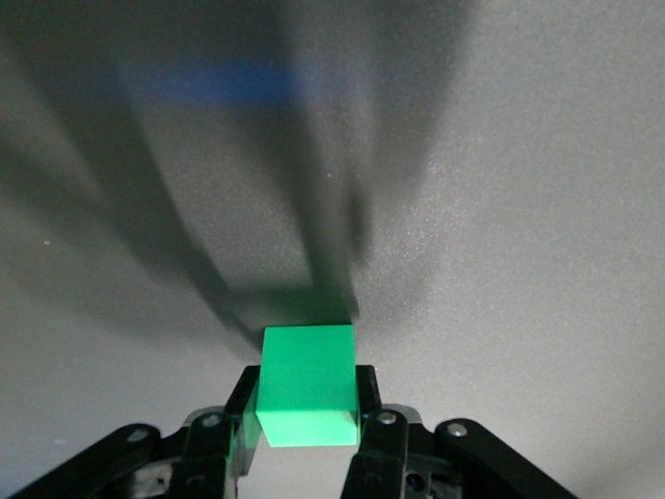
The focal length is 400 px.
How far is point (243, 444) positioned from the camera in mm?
129

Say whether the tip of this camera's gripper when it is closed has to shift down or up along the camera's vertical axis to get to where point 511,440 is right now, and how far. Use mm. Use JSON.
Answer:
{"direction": "down", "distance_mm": 58}

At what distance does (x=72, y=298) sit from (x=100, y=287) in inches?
0.55

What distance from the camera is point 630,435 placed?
0.848ft

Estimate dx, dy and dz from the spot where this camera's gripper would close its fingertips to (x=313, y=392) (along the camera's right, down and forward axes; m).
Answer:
(0.003, -0.014, -0.025)

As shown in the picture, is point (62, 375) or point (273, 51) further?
point (62, 375)

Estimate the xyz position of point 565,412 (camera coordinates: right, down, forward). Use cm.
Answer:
(13.1, 9.0, 22.8)

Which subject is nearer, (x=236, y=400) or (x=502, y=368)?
(x=236, y=400)

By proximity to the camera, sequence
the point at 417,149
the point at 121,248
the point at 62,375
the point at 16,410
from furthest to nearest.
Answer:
the point at 16,410
the point at 62,375
the point at 121,248
the point at 417,149

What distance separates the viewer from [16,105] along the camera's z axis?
9.0 centimetres

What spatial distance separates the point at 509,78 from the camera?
3.48 inches

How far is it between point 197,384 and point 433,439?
120mm

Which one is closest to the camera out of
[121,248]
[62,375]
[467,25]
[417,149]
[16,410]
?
[467,25]

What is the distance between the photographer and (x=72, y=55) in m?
0.083

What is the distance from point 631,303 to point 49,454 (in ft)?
1.077

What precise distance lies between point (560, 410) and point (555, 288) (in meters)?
0.121

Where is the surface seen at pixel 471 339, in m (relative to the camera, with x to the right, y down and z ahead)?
(0.056, 0.036, 0.167)

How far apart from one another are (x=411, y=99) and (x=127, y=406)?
0.667 ft

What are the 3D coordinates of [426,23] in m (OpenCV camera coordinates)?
(0.018, -0.046, 0.080)

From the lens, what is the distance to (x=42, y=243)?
121 millimetres

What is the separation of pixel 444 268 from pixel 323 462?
20.7cm

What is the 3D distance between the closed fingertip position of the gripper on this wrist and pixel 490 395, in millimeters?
101

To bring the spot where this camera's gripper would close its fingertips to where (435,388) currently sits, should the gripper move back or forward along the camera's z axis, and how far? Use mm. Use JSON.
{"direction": "forward", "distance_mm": 36}

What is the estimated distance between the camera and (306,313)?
151mm

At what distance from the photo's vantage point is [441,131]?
98 mm

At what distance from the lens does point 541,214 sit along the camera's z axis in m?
0.118

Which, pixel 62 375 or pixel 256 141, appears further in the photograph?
pixel 62 375
